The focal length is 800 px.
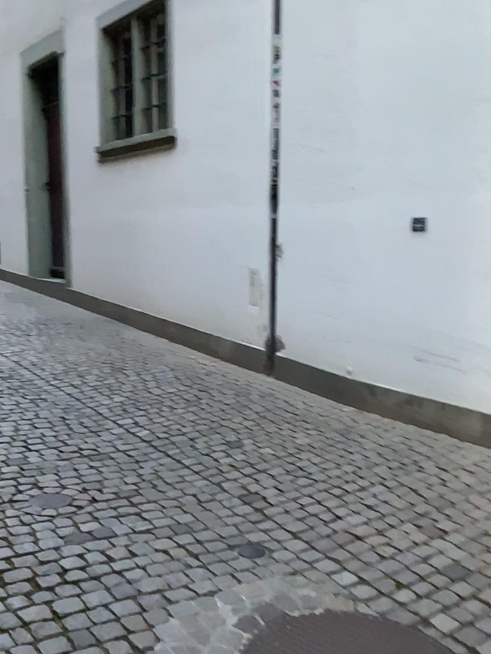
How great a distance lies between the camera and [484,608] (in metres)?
2.83

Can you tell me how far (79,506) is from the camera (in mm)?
3564

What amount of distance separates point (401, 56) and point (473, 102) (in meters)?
0.59

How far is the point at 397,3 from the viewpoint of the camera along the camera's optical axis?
4.70m

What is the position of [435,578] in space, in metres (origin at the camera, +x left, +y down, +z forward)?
(-0.72, 0.96, 3.03)

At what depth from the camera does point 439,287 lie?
464 cm

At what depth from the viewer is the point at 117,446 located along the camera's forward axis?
4.44 metres

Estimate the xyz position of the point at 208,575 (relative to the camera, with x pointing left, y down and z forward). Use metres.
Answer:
(0.14, 0.94, 3.01)

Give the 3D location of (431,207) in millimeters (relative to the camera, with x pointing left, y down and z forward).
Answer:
(-1073, -685, 4645)

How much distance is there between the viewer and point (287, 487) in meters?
3.91

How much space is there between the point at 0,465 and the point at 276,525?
149 centimetres

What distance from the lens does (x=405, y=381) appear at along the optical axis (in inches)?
192

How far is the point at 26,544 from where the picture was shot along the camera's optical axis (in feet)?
10.3

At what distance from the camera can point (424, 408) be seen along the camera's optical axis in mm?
4785
